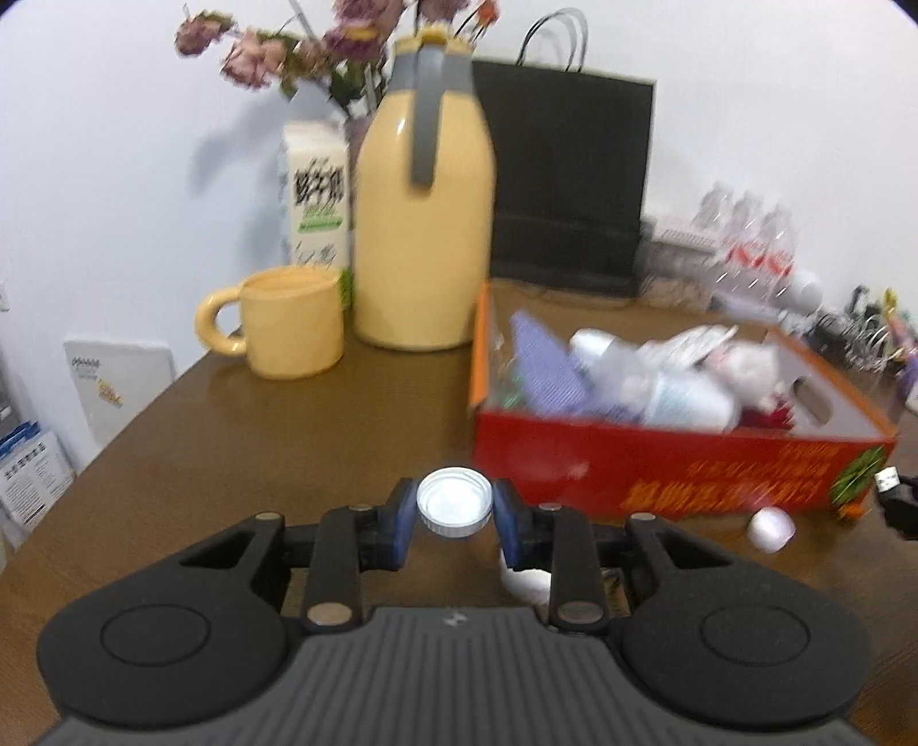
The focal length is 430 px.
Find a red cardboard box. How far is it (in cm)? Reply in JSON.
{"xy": [659, 465], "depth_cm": 20.1}
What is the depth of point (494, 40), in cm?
46.4
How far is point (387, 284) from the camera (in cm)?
38.8
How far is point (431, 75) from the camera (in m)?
0.269
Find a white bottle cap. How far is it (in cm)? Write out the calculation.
Location: (454, 508)
Edges: (454, 467), (454, 538)
Size in pixels = 538 − 467 = 71 px
Physical size ≈ 2.4 cm
Distance from the camera = focal length × physical size / size in pixels = 430 × 2.4 / 71 = 14.5 cm
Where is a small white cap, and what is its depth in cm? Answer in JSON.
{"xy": [771, 529], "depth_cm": 20.1}
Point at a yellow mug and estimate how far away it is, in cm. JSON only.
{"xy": [292, 330], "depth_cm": 33.3}
